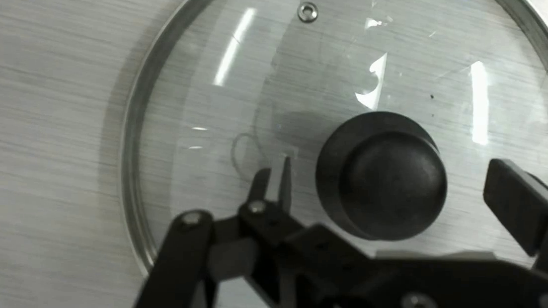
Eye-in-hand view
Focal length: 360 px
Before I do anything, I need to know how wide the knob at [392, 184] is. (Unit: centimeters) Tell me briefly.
The true width of the knob at [392, 184] is 6.0 centimeters.
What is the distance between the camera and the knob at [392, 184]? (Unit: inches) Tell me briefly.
The depth of the knob at [392, 184] is 6.3 inches.
